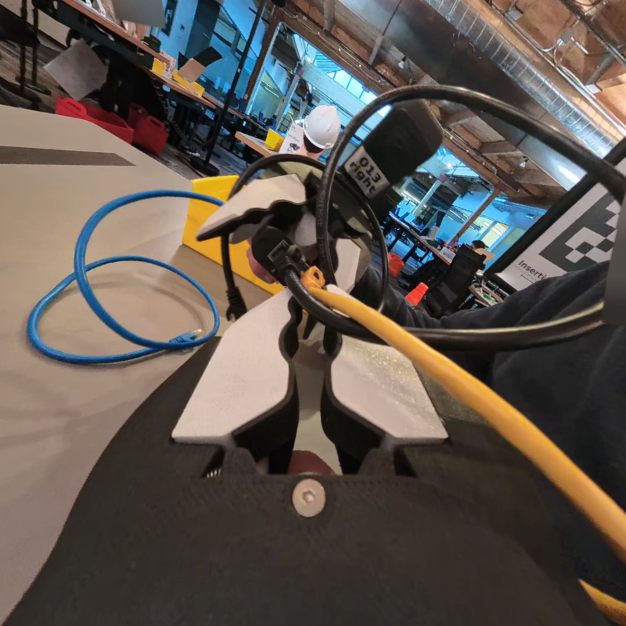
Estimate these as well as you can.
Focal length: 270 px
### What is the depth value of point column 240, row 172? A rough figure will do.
approx. 455 centimetres

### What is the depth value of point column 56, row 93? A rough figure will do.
approx. 271 centimetres

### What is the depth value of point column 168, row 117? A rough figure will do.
approx. 292 centimetres

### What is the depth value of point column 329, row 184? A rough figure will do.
approx. 14 centimetres

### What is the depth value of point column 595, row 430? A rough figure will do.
approx. 23 centimetres

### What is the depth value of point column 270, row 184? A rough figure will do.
approx. 19 centimetres

